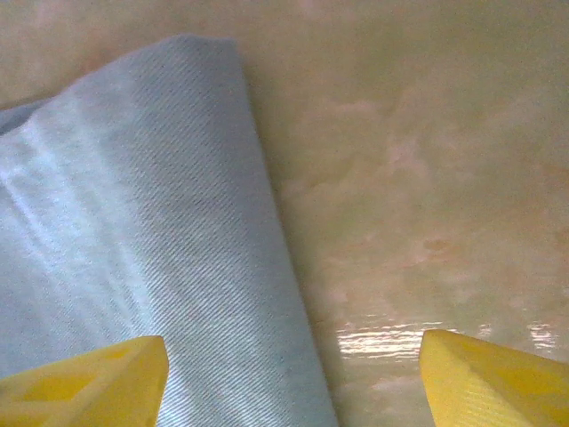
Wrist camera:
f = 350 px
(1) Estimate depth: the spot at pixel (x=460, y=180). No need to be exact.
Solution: Close to 12 cm.
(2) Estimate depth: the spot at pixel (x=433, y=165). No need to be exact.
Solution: Close to 13 cm.
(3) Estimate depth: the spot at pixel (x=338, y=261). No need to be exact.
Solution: Close to 15 cm.
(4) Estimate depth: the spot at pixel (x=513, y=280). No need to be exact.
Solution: Close to 13 cm.
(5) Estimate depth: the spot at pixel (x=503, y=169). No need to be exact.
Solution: Close to 12 cm.
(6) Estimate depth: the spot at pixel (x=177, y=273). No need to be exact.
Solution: Close to 13 cm.
